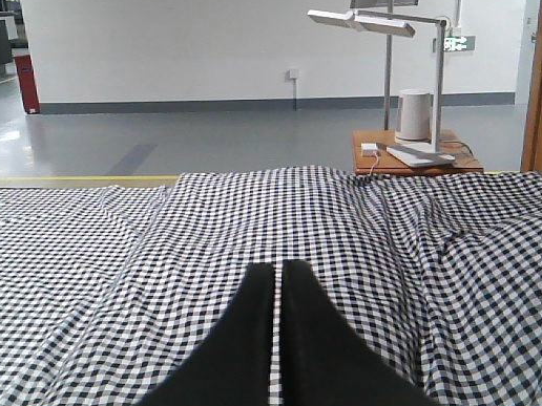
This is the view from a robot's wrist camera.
The depth of pixel x=110, y=299 is 91.0 centimeters.
From where the picture was taken, pixel x=141, y=247 is about 109.9 centimeters away.
The estimated depth of pixel x=97, y=339 from the camera is 79.2 centimeters.
